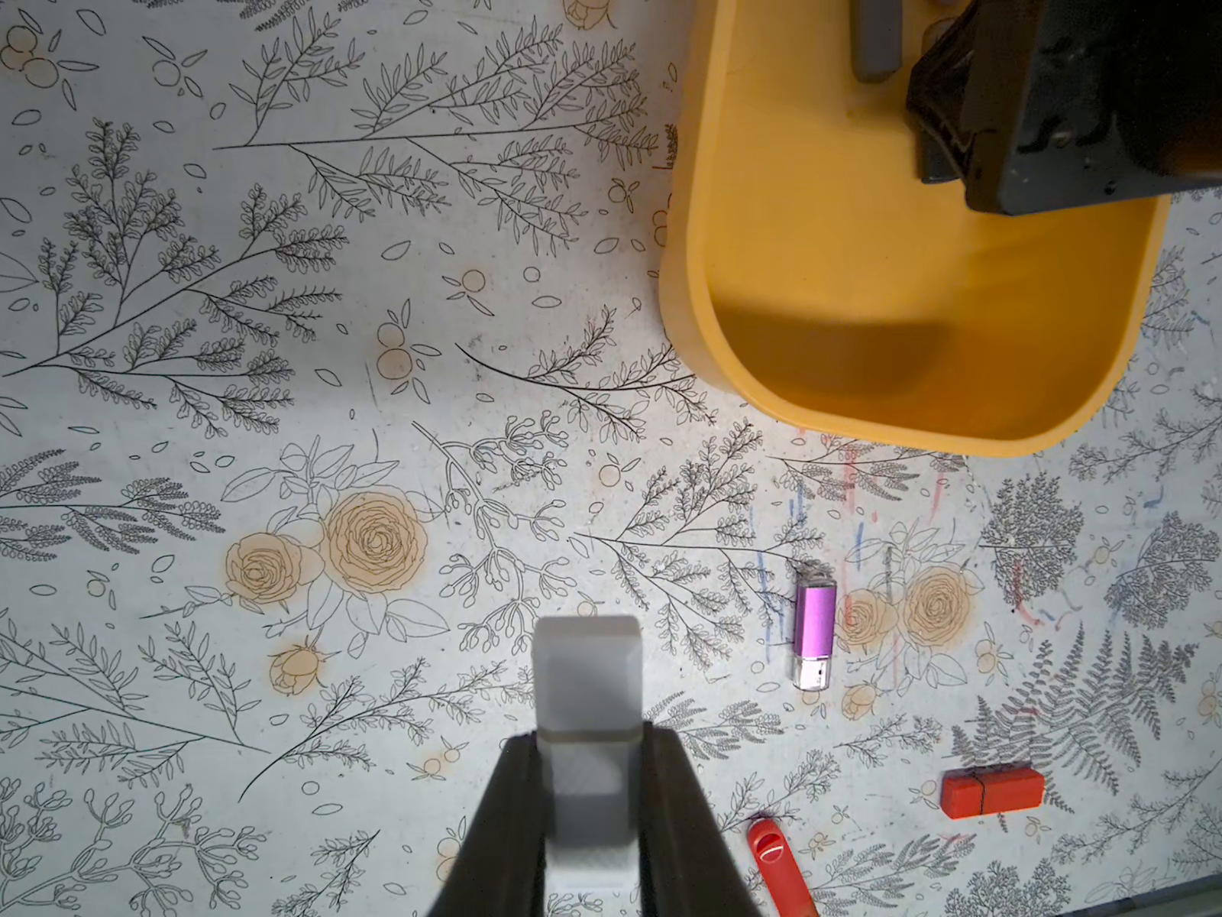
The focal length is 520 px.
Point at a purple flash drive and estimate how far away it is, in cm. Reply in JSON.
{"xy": [816, 590], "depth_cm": 22.9}
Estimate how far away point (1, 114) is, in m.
0.164
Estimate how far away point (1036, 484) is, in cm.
25.1
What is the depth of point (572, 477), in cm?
21.0
